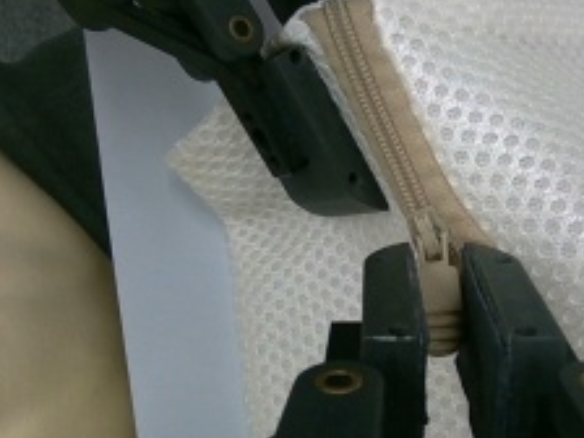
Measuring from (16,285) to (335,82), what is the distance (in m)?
0.16

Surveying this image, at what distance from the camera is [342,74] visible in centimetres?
9.5

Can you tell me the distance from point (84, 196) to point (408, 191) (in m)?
0.20

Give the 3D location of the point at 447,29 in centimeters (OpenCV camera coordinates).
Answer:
(2.7, -3.3, 9.7)

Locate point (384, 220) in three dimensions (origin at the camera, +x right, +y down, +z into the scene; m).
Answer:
(0.021, 0.000, 0.125)

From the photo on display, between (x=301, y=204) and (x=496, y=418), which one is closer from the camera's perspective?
(x=496, y=418)

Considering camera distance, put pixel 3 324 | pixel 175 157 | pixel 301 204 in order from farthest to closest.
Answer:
pixel 3 324 → pixel 175 157 → pixel 301 204

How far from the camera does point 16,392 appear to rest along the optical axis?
0.630 ft

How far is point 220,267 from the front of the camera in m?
0.17

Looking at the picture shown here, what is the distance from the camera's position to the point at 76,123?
282mm

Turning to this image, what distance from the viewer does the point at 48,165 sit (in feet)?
0.87

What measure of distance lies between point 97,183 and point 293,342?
0.502 feet

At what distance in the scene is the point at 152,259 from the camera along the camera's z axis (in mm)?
169

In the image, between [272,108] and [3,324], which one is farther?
[3,324]

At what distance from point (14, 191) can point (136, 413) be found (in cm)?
11.7

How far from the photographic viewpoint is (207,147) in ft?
0.53

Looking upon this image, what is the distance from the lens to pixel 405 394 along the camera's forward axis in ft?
0.23

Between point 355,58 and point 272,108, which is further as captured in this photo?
point 272,108

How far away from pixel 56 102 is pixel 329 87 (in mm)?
209

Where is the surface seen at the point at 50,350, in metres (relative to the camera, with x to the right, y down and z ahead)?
(-0.079, 0.045, 0.203)

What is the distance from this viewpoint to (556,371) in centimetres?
6.6

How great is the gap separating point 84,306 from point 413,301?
0.551 feet

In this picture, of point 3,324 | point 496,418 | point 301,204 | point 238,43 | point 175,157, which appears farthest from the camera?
point 3,324
